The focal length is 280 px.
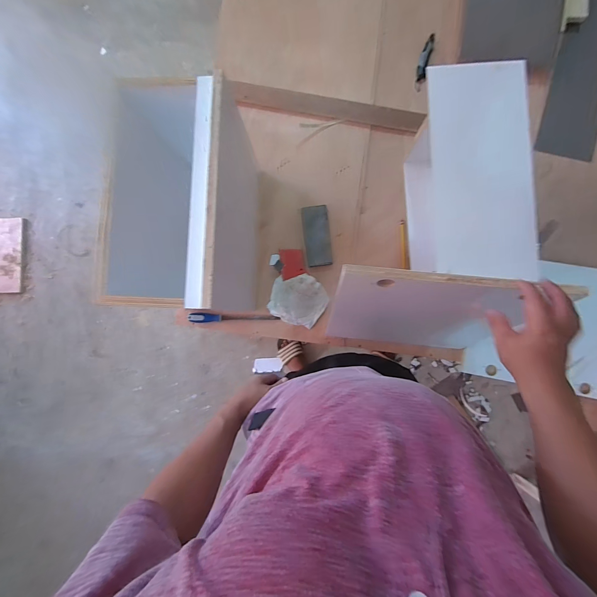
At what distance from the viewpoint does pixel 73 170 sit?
1442 mm

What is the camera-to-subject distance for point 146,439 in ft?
4.24

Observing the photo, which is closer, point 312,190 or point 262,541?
point 262,541

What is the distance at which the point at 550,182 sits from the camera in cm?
87.0

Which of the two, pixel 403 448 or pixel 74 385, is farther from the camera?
pixel 74 385

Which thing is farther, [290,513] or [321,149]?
[321,149]

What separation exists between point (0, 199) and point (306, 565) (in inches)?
77.18

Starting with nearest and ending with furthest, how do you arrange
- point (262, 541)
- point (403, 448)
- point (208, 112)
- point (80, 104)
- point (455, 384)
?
1. point (262, 541)
2. point (403, 448)
3. point (208, 112)
4. point (455, 384)
5. point (80, 104)

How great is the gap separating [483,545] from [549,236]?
41.50 inches

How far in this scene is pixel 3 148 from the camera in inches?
54.27

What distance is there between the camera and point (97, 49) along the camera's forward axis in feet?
4.53

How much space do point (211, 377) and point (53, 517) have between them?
0.89 meters

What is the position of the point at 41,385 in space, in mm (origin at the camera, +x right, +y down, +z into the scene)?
(-1124, 381, 1240)

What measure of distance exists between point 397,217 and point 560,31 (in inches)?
28.14

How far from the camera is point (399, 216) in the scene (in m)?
0.93

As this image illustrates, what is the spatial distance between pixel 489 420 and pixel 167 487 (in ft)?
4.26

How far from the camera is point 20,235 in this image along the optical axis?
4.486ft

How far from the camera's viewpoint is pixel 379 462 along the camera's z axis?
0.779ft

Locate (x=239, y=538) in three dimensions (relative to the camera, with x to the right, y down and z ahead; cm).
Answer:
(-4.0, 16.2, 19.1)

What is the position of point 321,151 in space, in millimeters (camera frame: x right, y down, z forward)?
(77, -493, 947)

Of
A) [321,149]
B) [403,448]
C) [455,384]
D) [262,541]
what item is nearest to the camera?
[262,541]

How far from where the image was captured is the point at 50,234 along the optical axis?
4.359ft

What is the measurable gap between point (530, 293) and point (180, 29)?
1.80m
